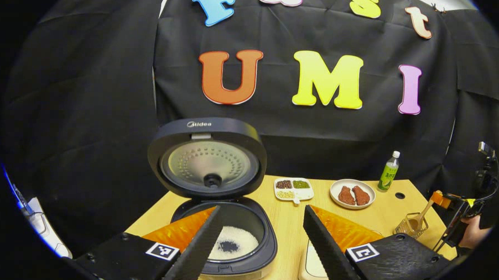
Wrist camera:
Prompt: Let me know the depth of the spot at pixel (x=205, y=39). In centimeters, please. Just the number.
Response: 69

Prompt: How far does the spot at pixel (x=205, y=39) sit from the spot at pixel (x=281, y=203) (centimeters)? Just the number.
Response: 87

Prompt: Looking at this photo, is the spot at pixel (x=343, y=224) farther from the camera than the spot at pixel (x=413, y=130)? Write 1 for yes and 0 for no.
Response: 0

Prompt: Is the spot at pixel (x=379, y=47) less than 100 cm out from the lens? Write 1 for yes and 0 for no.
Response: 1

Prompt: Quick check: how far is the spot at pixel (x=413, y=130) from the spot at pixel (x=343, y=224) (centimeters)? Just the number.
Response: 87

